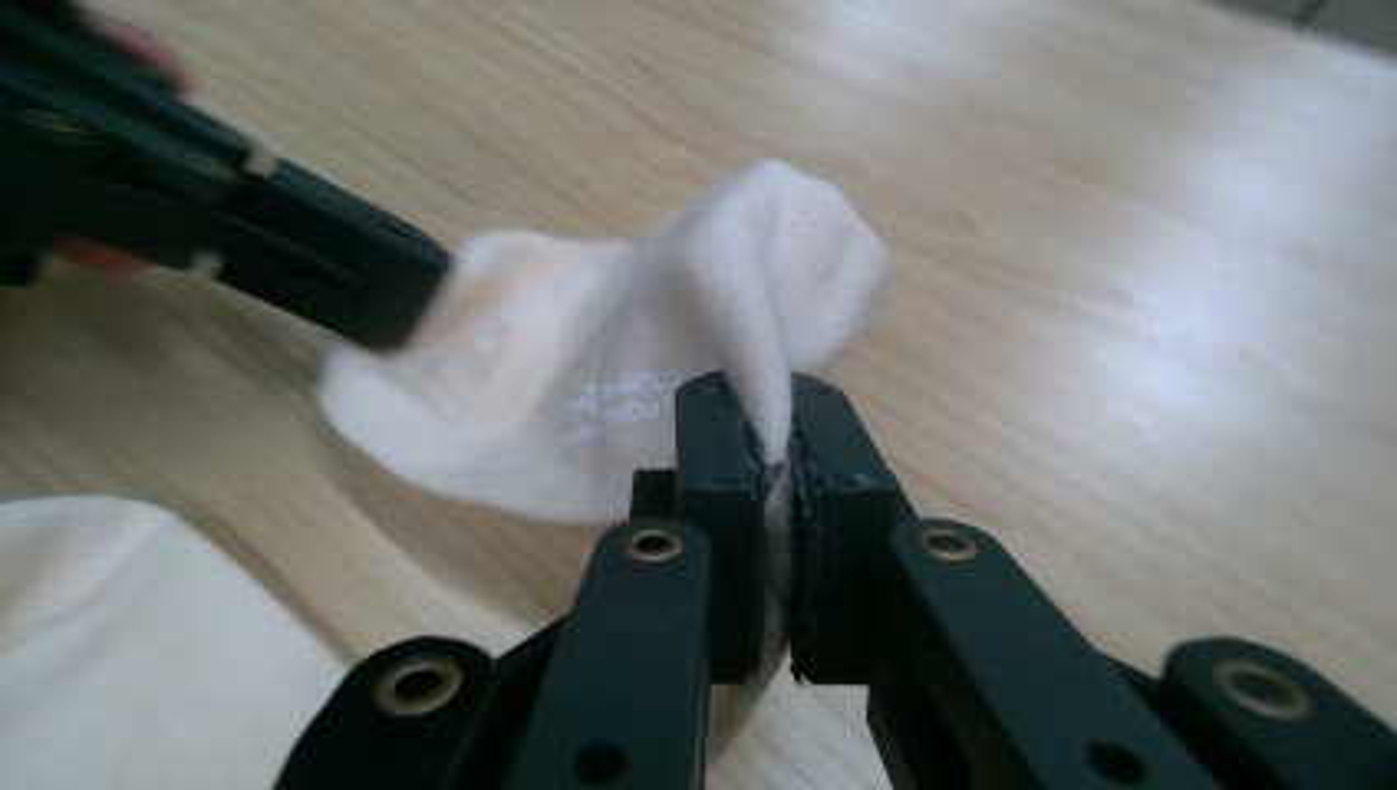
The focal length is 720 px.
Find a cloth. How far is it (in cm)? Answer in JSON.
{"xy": [515, 413], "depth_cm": 15.6}
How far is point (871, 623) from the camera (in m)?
0.076
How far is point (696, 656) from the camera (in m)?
0.056
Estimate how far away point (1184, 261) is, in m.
0.217
